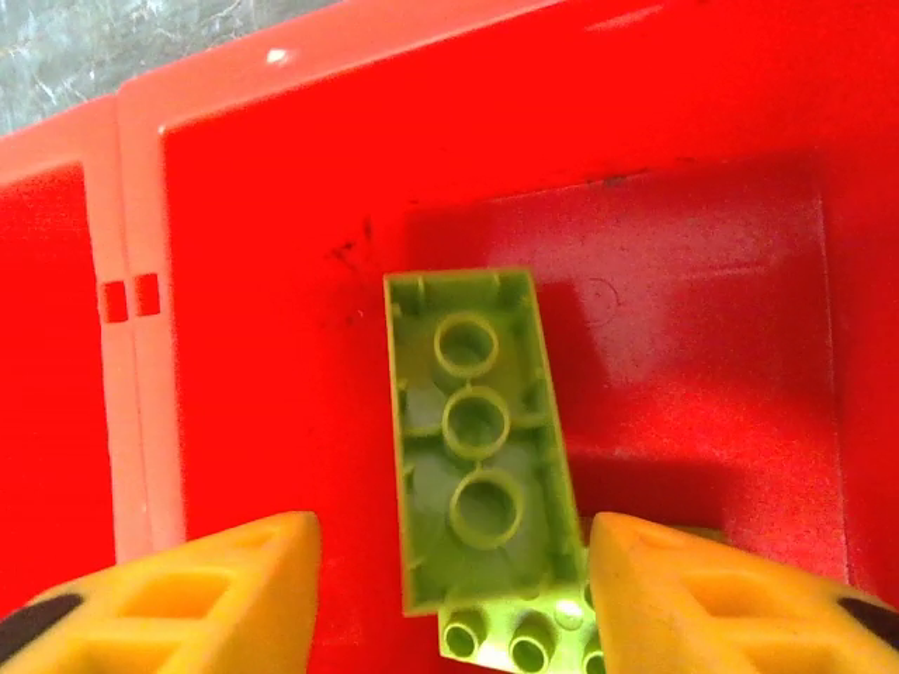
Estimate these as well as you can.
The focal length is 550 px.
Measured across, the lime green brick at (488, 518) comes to 3.1 cm.
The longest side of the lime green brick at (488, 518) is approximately 6.2 cm.
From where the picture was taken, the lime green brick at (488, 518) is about 10.2 cm away.
